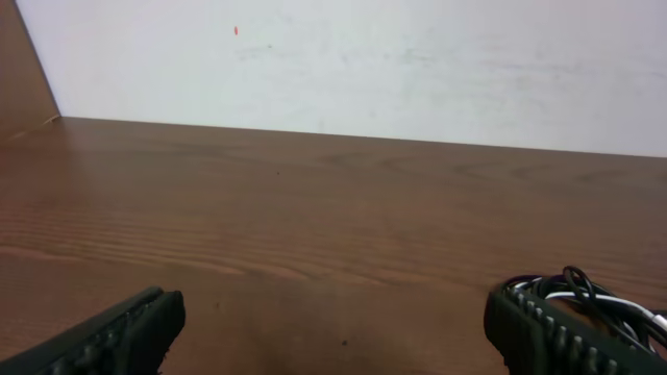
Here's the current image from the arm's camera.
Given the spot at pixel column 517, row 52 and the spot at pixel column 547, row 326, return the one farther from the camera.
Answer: spot at pixel column 517, row 52
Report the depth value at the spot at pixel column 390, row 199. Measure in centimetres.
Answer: 44.8
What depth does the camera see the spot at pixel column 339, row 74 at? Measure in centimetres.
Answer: 56.5
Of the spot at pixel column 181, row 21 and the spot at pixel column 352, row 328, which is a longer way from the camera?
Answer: spot at pixel column 181, row 21
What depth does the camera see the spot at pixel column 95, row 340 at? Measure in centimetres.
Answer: 6.4
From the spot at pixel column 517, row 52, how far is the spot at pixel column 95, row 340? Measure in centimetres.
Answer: 61.9
